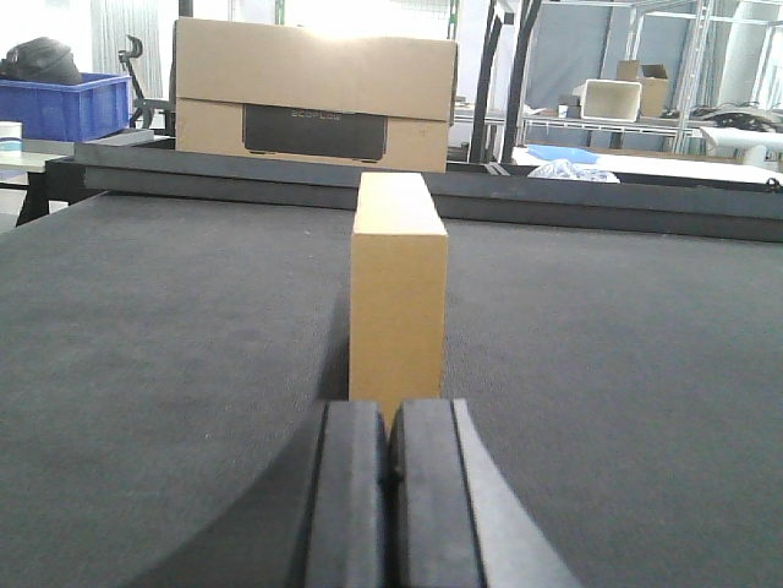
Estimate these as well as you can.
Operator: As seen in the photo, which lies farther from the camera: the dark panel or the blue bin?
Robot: The blue bin.
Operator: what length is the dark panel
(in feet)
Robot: 0.8 feet.
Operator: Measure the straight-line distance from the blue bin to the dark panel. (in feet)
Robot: 3.1 feet.
